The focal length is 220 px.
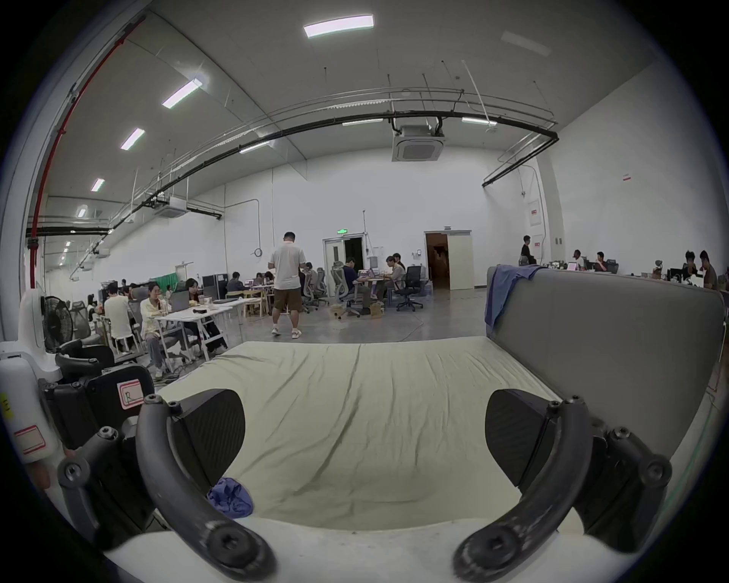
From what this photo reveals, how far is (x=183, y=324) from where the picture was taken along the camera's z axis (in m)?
2.205

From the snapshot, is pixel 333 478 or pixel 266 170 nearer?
pixel 333 478

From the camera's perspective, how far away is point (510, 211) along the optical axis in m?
6.474

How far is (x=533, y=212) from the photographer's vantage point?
5897mm

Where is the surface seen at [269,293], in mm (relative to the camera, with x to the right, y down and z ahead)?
(-2586, 41, 5546)

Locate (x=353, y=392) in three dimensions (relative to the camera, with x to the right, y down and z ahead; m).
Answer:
(-0.051, 0.462, 0.918)

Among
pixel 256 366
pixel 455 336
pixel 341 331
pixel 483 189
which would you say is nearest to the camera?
pixel 256 366

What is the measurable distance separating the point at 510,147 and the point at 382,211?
5561mm

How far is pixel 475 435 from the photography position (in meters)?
0.551

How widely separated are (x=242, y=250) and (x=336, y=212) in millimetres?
4196

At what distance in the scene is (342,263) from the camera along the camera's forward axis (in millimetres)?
4460

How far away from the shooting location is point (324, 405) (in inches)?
32.35

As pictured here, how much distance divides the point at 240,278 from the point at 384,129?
767.3 cm

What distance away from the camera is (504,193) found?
21.021 ft

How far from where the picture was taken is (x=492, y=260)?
6865 millimetres

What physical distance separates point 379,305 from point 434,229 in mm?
4152

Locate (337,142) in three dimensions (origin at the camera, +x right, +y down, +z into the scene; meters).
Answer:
(-0.911, -5.045, 6.130)

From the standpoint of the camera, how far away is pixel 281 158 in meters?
6.693

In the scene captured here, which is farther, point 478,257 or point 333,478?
point 478,257

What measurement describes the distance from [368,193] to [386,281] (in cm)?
373.7

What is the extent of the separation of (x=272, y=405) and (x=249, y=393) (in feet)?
0.598

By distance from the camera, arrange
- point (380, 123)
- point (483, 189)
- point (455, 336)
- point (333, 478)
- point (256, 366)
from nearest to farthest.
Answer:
point (333, 478), point (256, 366), point (455, 336), point (380, 123), point (483, 189)

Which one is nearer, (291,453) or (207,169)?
(291,453)
